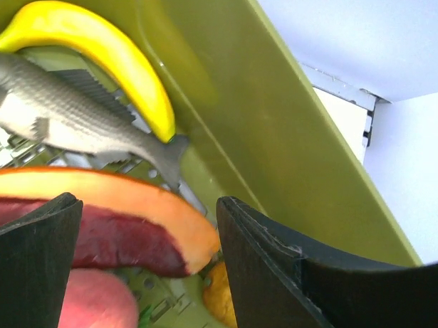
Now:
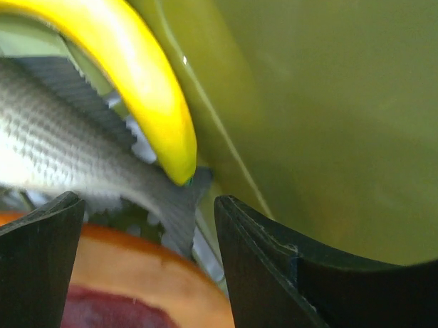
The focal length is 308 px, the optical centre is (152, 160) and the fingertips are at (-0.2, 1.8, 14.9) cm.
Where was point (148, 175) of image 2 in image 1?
[145, 137]
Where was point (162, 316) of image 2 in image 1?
[163, 232]
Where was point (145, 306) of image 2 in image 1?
[151, 225]
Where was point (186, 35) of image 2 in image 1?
[161, 49]
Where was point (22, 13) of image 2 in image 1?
[59, 44]
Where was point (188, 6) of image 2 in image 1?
[159, 31]
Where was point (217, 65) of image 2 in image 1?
[182, 65]
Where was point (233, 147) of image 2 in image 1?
[198, 115]
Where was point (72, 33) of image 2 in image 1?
[90, 54]
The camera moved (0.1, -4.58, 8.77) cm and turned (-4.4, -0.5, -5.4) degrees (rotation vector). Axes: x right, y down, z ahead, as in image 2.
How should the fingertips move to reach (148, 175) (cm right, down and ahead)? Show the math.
Match in image 1: (145, 137)
Lens distortion: small
Without the rotation = (145, 137) rotated by (4.4, 0.5, 5.4) degrees = (151, 113)
Parallax in y = 113 - 175 = -62 px
Pixels from centre = 113 - 160 = -47 px
Depth = (focal length × move down - pixels from centre × move ahead) / parallax = (308 × (-4.58) - (-47) × 8.77) / (-62) = (-1410.64 - (-412.19)) / (-62) = -998.45 / (-62) = 16.1 cm
Right of the camera = (x - centre x) × depth / focal length = (148 - 152) × 16.1 / 308 = -0.2 cm
Down from the camera = (y - centre y) × depth / focal length = (175 - 160) × 16.1 / 308 = 0.8 cm
Offset = (right, down, depth) - fingertips = (-0.2, 0.8, 16.1) - (-0.2, 1.8, 14.9) = (0.0, -1.0, 1.2) cm
Between the fingers? no
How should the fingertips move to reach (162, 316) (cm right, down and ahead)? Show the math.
Match in image 1: (163, 232)
Lens distortion: small
Without the rotation = (163, 232) rotated by (4.4, 0.5, 5.4) degrees = (160, 208)
Parallax in y = 208 - 316 = -108 px
Pixels from centre = 208 - 160 = 48 px
Depth = (focal length × move down - pixels from centre × move ahead) / parallax = (308 × (-4.58) - 48 × 8.77) / (-108) = (-1410.64 - 420.96) / (-108) = -1831.6 / (-108) = 17.0 cm
Right of the camera = (x - centre x) × depth / focal length = (162 - 152) × 17.0 / 308 = 0.6 cm
Down from the camera = (y - centre y) × depth / focal length = (316 - 160) × 17.0 / 308 = 8.6 cm
Offset = (right, down, depth) - fingertips = (0.6, 8.6, 17.0) - (-0.2, 1.8, 14.9) = (0.8, 6.8, 2.1) cm
Between the fingers? no
